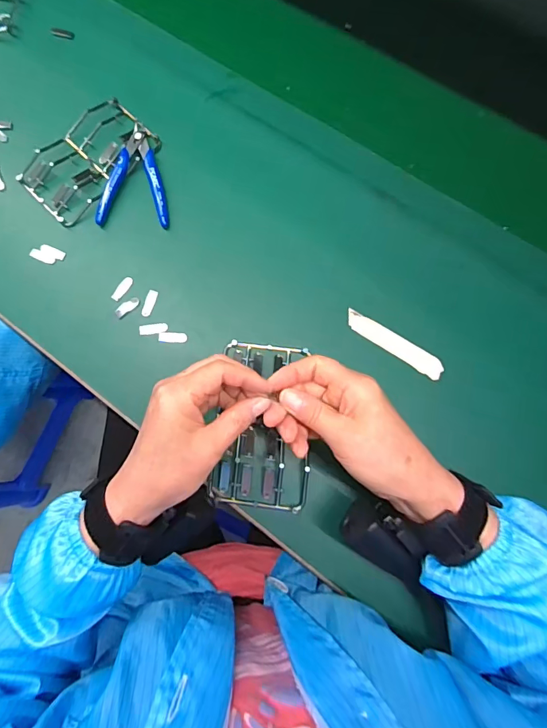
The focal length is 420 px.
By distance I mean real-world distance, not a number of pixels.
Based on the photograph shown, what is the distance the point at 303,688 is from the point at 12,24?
0.723 m

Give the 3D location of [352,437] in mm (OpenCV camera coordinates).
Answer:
(51, 47, 317)

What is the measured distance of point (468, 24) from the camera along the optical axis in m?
1.014

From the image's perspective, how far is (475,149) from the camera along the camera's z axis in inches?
20.33

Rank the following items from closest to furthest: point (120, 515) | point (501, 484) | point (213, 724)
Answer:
1. point (213, 724)
2. point (120, 515)
3. point (501, 484)

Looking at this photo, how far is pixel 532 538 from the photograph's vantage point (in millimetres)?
338

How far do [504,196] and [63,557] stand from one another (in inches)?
23.34

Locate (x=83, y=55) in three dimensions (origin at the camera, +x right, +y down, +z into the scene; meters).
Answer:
(-0.237, -0.387, 0.451)

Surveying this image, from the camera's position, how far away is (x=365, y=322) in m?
0.439

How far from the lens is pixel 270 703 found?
0.274 meters

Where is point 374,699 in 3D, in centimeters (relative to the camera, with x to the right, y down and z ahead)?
(5.1, 18.1, 27.4)

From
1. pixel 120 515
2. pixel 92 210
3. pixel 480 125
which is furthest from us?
pixel 480 125

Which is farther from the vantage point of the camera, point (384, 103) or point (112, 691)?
point (384, 103)

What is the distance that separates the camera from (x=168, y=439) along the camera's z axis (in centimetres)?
29.0

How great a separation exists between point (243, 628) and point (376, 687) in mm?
116

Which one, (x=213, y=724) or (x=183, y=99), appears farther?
(x=183, y=99)

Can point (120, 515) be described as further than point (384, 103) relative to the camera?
No

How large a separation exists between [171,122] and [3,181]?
0.206 metres

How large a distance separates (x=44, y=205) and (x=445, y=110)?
489mm

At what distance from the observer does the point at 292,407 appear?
332mm

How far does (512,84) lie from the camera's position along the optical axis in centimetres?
107.7

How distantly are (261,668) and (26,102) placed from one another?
59.7 cm

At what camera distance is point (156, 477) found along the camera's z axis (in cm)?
29.2
